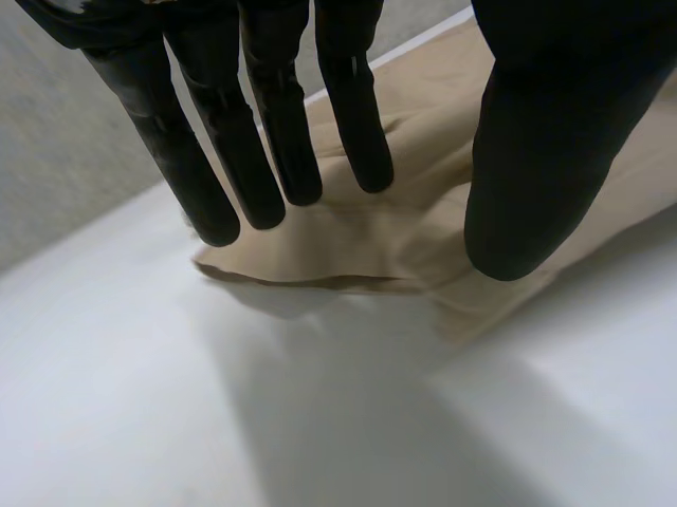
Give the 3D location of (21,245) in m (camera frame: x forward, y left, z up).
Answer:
(0.582, 0.450, 0.016)

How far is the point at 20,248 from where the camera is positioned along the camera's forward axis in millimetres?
583

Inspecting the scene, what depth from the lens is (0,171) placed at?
0.546 meters

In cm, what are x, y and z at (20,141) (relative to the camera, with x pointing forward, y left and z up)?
(54.4, 42.2, 15.4)

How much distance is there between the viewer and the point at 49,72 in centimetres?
53.5

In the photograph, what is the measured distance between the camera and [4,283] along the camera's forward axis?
551 millimetres

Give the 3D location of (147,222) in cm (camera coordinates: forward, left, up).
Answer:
(54.5, 25.3, 4.6)

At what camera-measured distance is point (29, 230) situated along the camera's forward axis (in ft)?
1.905

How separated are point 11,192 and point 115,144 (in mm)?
149

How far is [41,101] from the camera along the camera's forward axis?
54.2cm

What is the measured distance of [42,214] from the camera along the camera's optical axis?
58.2cm

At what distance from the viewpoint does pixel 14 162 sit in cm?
54.9

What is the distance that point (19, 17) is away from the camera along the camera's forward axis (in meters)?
0.506
